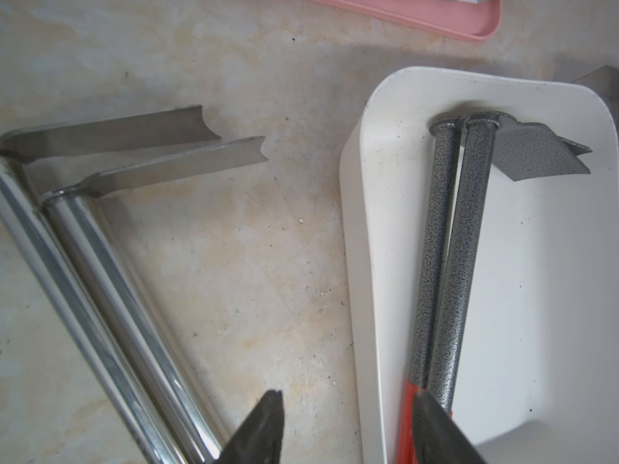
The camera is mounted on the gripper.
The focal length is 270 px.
<question>Tell me the distance from the viewpoint to the surface at (452,166). Answer in centimetres.</question>
<answer>22.6cm.</answer>
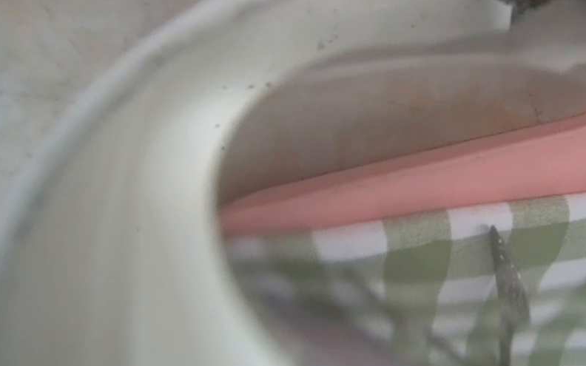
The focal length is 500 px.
<question>Tell me the distance from the viewpoint to the surface at (11,35). Answer in centimetres.</question>
<answer>11.7cm.</answer>
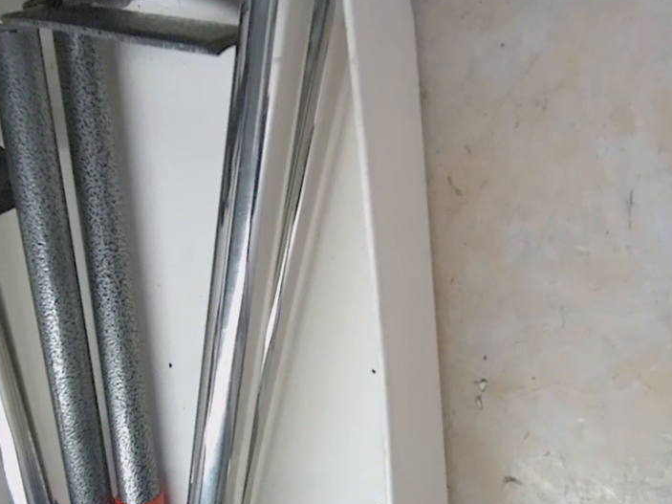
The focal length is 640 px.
<question>Tell me the distance from the viewpoint to the surface at (206,273). Answer in centimetres.</question>
<answer>29.9cm.</answer>
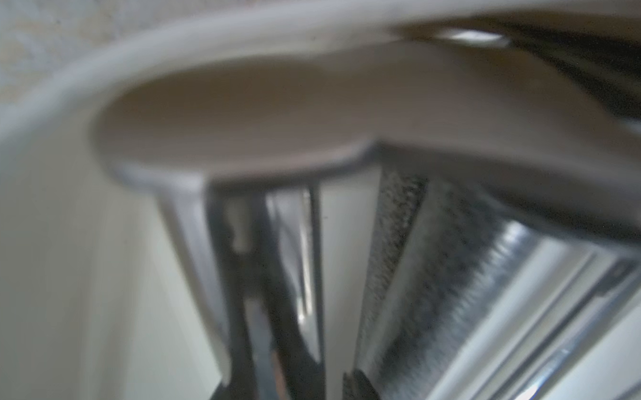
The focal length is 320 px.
<question>Tell me the distance from the viewpoint to the surface at (13,17). Answer in centimetres.</question>
<answer>7.4cm.</answer>
